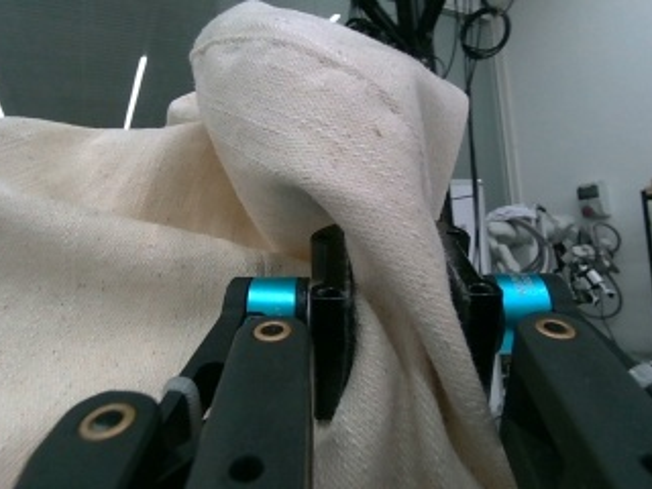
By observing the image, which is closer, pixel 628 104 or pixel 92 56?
pixel 92 56

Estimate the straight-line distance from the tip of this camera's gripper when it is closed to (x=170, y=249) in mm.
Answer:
96

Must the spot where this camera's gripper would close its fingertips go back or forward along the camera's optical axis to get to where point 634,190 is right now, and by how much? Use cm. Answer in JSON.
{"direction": "forward", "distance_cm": 290.1}

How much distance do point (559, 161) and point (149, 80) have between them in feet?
9.947

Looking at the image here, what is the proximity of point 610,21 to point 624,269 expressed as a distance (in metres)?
1.802

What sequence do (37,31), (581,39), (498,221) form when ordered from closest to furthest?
1. (37,31)
2. (498,221)
3. (581,39)

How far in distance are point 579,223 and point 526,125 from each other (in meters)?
0.973

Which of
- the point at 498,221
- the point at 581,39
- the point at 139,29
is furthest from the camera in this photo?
the point at 581,39

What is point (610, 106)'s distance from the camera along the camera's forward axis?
3.135 meters

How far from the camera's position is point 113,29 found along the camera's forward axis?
2.251m

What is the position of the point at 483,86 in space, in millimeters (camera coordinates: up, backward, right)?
(1377, -3804, 1377)

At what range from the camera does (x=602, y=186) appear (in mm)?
3202

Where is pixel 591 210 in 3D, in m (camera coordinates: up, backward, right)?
(0.254, -3.258, 2.004)

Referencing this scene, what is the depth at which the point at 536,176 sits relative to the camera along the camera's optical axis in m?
3.651

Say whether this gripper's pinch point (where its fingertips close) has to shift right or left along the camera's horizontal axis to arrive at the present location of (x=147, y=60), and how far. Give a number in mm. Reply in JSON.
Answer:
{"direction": "left", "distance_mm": 936}

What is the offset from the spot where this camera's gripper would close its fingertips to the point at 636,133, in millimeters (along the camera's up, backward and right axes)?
(780, -2880, 2151)

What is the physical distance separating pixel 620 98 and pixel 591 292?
143.2 cm

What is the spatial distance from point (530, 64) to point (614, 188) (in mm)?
1295

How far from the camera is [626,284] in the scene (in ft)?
10.071

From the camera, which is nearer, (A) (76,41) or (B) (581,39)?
(A) (76,41)

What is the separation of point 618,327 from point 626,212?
2.701 ft

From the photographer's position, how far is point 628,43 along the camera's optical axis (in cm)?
301.4

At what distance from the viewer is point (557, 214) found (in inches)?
138.04

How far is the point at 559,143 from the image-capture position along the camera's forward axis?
137.21 inches

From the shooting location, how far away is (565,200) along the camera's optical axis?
11.330 feet

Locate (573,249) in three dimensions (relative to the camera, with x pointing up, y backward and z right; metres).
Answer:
(-0.035, -2.943, 1.681)
